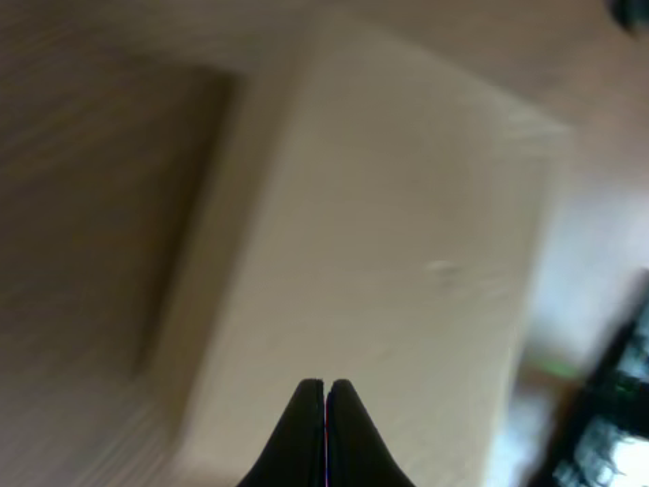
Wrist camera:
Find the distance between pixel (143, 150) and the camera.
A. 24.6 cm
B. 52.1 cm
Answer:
A.
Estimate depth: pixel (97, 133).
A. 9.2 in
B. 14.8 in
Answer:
A.
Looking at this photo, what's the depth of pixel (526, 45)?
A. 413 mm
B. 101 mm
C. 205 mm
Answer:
A.
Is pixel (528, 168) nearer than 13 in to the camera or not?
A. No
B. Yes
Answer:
B.
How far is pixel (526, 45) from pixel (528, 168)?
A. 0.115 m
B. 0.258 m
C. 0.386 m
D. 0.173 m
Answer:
B.
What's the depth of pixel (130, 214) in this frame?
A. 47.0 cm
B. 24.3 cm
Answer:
B.
